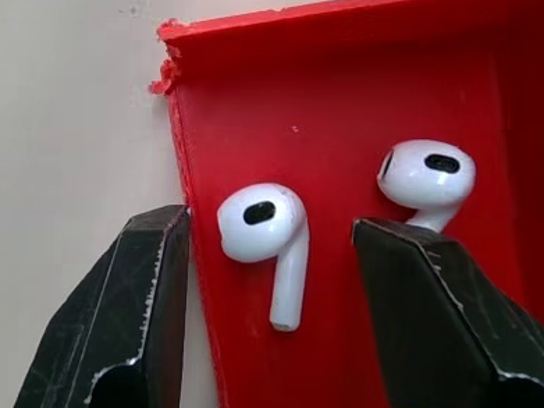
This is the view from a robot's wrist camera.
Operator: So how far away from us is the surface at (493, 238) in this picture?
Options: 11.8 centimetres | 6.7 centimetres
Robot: 11.8 centimetres
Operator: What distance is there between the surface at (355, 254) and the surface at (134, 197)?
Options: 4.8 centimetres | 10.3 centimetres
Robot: 4.8 centimetres
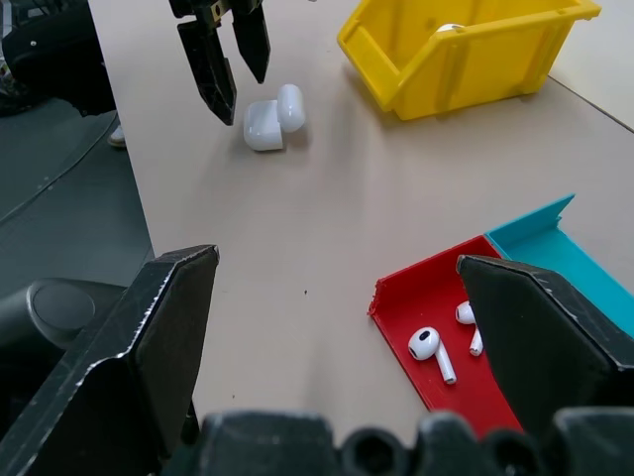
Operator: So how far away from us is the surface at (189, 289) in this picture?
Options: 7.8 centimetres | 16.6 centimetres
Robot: 7.8 centimetres
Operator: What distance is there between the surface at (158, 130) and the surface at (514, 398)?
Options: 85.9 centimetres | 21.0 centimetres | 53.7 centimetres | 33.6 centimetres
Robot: 33.6 centimetres
